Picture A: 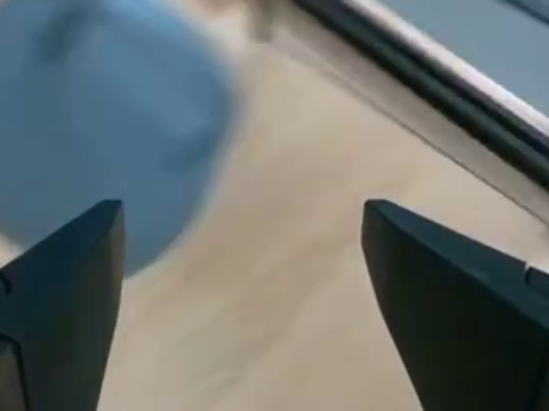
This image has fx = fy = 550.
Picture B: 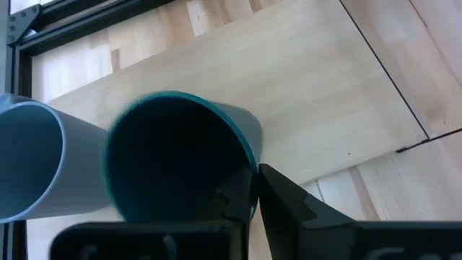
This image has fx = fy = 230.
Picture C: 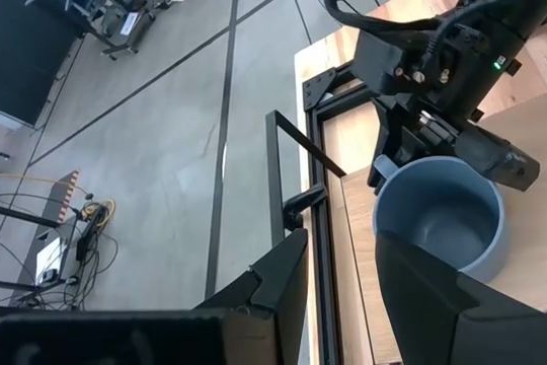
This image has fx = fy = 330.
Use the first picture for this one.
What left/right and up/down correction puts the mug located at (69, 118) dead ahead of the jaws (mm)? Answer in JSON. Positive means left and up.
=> {"left_mm": 48, "up_mm": 5}
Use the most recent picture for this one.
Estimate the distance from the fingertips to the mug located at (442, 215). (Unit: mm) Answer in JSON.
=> {"result_mm": 208}
